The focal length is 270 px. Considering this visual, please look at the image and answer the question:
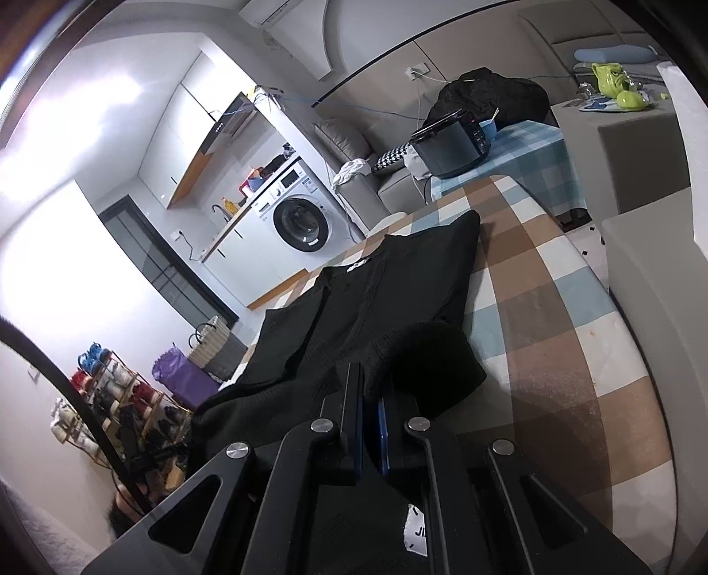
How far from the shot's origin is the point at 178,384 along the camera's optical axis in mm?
1379

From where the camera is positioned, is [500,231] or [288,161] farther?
[288,161]

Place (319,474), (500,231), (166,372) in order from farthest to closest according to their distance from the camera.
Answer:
1. (166,372)
2. (500,231)
3. (319,474)

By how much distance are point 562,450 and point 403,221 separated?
562 mm

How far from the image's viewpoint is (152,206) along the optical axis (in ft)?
7.82

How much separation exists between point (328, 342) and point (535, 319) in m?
0.29

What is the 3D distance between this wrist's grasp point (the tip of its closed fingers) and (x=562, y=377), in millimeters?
149

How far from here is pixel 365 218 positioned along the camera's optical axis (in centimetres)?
175.0

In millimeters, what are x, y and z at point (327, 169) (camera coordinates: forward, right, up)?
(1782, -270, 976)

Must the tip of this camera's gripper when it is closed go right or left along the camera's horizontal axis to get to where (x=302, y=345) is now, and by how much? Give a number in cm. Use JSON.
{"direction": "left", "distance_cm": 10.4}

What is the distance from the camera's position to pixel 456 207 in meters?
0.48

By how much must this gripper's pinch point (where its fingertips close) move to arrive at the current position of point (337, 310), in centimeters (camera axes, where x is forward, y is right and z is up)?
(33.8, -4.7, 2.5)

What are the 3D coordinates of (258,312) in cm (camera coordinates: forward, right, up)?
(307.9, -127.1, -9.9)

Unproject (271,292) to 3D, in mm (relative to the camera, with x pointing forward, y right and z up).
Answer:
(2932, -1040, 135)

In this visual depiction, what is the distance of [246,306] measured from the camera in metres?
3.16

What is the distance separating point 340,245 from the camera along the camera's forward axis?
7.225 ft

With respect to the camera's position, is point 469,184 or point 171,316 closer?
point 469,184

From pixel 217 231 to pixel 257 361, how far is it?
122.39 inches

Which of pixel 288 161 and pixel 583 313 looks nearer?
pixel 583 313

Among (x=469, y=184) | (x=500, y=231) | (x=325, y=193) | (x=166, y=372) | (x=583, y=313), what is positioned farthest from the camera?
(x=325, y=193)

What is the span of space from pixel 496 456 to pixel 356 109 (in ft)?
8.33

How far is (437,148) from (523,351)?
0.90 metres

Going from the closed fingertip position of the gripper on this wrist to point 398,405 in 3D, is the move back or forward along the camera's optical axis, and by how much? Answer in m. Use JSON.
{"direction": "back", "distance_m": 0.036}

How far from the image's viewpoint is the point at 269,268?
105.16 inches

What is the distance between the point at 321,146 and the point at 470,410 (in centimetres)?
204.5

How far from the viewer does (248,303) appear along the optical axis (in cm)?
310.4

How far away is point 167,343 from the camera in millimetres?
1669
